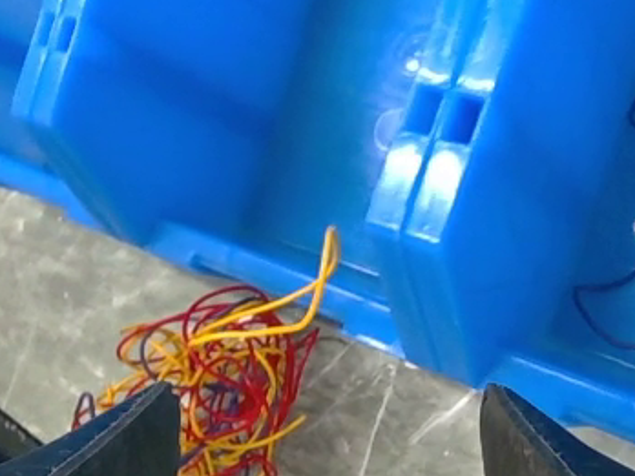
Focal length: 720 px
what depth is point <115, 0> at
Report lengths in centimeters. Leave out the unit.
26.1

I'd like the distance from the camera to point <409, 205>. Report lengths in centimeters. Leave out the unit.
17.4

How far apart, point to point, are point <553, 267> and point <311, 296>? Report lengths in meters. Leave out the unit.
0.083

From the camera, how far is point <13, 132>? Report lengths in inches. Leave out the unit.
16.0

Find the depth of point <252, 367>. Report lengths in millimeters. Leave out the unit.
286

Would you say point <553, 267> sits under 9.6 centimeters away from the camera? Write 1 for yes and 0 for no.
0

